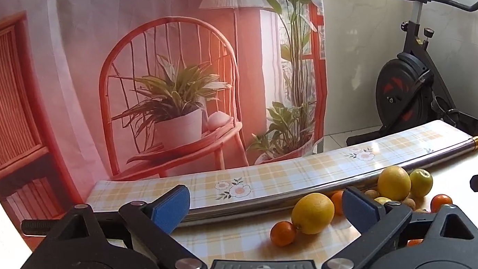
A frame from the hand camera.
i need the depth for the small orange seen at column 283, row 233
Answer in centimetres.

31.1 cm

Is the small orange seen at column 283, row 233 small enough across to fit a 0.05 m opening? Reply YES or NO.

YES

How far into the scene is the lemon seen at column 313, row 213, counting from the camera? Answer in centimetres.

31.4 cm

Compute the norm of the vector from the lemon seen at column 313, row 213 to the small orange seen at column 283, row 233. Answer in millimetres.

46 mm

